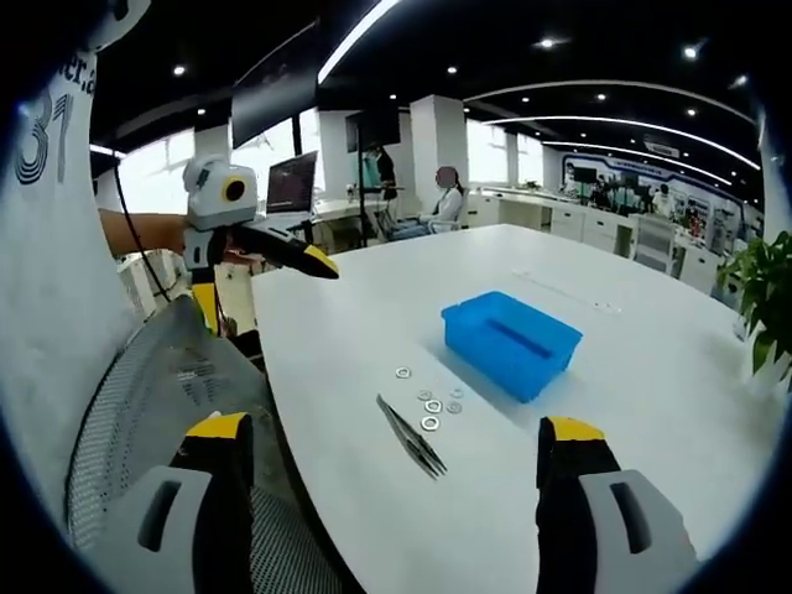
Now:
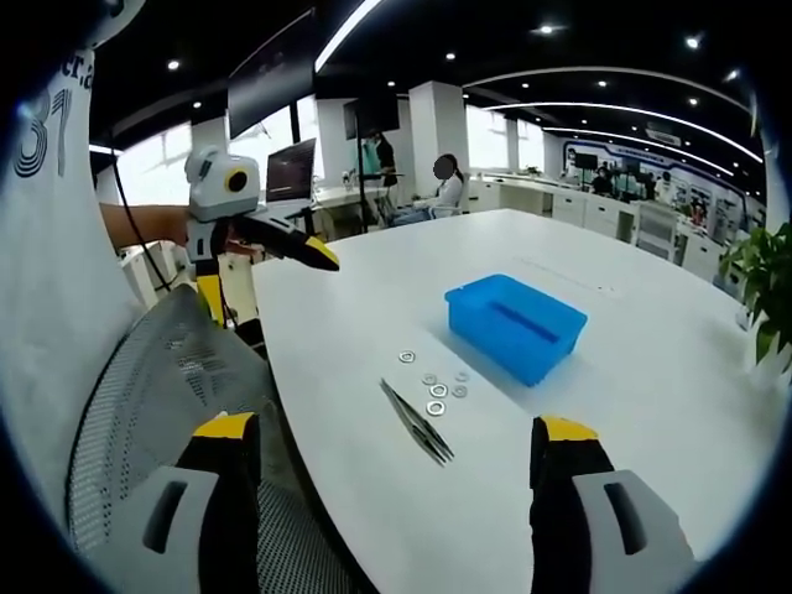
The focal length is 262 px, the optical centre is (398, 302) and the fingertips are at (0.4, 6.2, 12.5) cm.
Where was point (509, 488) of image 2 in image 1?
[503, 500]
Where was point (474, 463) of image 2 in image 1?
[468, 477]
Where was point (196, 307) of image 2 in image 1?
[191, 315]
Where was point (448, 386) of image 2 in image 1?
[443, 402]
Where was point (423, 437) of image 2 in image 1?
[417, 451]
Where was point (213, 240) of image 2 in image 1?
[210, 249]
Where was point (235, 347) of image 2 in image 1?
[229, 354]
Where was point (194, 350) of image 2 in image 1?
[191, 359]
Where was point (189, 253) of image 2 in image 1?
[186, 261]
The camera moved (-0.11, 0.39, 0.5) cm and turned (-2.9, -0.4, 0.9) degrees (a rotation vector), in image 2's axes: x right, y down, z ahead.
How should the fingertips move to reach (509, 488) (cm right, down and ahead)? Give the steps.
In image 1: (503, 500)
Lens distortion: too large to triangulate
Estimated depth ≈ 16.2 cm
Right of the camera ≈ 9.2 cm
Down from the camera ≈ 15.4 cm
Offset = (right, down, depth) - fingertips = (9.2, 15.4, 16.2) - (0.4, 6.2, 12.5) = (8.8, 9.2, 3.7) cm
Would the fingertips close on that exact spot? no
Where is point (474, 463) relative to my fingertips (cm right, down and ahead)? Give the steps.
In image 1: (468, 477)
Lens distortion: too large to triangulate
Estimated depth ≈ 18.9 cm
Right of the camera ≈ 6.6 cm
Down from the camera ≈ 13.9 cm
Offset = (right, down, depth) - fingertips = (6.6, 13.9, 18.9) - (0.4, 6.2, 12.5) = (6.2, 7.7, 6.4) cm
Would the fingertips close on that exact spot? no
